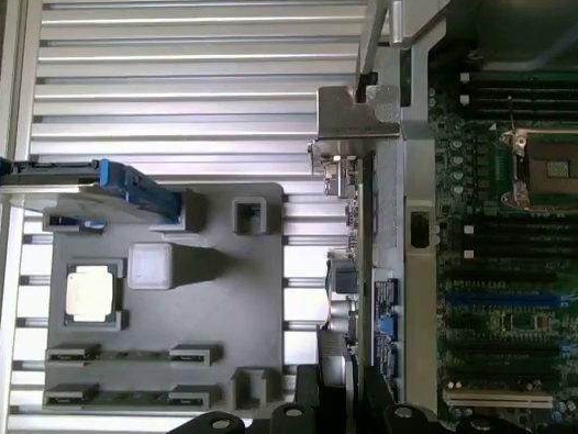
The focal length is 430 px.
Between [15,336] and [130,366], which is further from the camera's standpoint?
[15,336]

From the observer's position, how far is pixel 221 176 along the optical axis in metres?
0.42

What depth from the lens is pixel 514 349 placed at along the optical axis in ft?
1.19

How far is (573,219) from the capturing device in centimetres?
37.0

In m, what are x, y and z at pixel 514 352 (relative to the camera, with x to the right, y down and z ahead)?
(0.194, 0.116, 0.363)

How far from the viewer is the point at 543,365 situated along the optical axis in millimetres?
360

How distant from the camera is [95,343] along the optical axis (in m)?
0.40

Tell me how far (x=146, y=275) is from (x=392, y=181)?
158mm

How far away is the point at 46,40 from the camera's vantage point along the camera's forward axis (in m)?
0.45

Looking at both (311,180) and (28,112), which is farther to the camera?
(28,112)

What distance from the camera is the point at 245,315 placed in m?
0.40

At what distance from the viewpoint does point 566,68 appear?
0.38 m

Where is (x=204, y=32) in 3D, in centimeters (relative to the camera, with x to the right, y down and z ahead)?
(-8.5, -18.6, 43.6)

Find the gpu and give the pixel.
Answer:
(349, 252)

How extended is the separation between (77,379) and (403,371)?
31.4 centimetres

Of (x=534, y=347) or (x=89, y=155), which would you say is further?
(x=89, y=155)

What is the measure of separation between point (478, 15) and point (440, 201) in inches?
6.01

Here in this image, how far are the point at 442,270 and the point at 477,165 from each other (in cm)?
10.0
